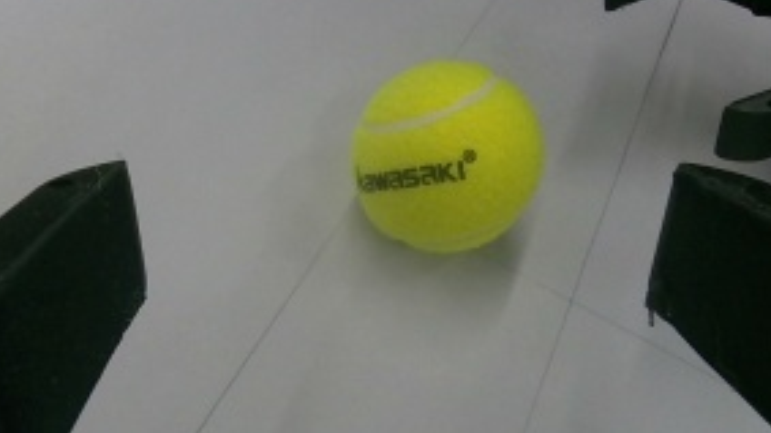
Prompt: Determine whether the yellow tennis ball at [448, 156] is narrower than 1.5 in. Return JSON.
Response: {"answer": false}

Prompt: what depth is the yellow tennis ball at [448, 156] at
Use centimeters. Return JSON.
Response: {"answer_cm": 18.1}

